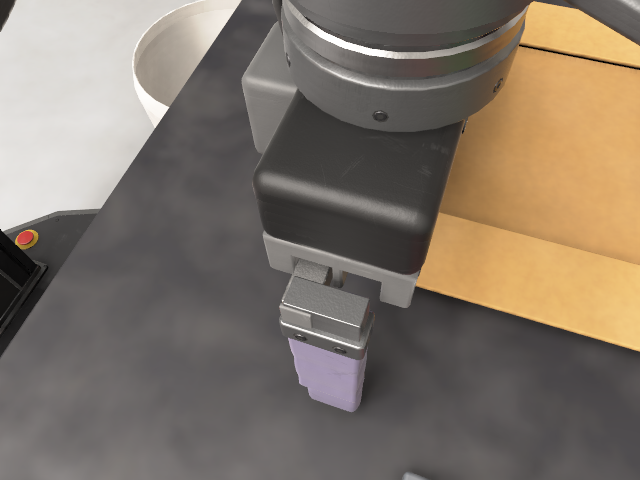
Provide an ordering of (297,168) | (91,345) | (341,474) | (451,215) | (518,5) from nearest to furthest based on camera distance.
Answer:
1. (518,5)
2. (297,168)
3. (341,474)
4. (91,345)
5. (451,215)

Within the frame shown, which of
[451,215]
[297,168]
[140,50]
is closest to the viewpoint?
[297,168]

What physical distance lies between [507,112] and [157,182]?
229 mm

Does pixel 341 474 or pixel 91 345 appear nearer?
pixel 341 474

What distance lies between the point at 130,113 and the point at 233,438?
61.71 inches

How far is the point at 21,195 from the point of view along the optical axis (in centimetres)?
148.2

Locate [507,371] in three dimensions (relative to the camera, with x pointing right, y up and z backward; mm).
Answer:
(93, -65, -261)

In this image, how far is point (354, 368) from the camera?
17.8cm

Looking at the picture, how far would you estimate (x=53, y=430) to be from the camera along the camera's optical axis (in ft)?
0.825

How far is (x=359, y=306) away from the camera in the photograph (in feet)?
0.497

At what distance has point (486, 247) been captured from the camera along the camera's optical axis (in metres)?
0.290

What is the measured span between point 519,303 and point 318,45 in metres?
0.198

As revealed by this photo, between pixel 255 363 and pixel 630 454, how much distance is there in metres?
0.180

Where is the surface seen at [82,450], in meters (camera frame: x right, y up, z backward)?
(-0.111, -0.099, -0.247)

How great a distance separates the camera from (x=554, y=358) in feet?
0.865

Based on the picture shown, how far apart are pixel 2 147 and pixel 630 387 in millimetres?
1753

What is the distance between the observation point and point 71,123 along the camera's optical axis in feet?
5.309

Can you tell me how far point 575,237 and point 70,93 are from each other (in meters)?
1.743

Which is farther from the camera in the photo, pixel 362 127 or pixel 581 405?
pixel 581 405

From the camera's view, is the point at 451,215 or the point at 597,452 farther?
the point at 451,215

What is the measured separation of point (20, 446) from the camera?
0.814 feet

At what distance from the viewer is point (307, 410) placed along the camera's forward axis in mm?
253

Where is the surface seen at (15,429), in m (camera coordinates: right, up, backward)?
(-0.146, -0.091, -0.252)
